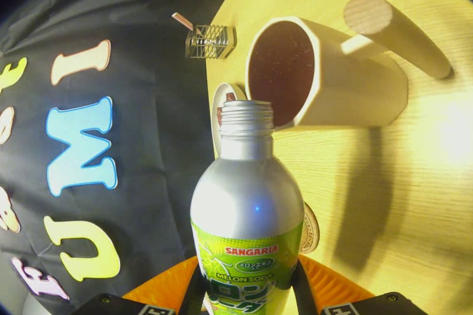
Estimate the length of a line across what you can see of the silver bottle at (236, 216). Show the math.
Real size ≈ 5.6 cm
Edge pixels: (191, 216), (303, 216)
Size in pixels = 303 - 191 = 112 px
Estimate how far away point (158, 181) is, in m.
0.670
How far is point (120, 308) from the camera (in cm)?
6.0
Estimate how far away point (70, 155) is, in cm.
55.5
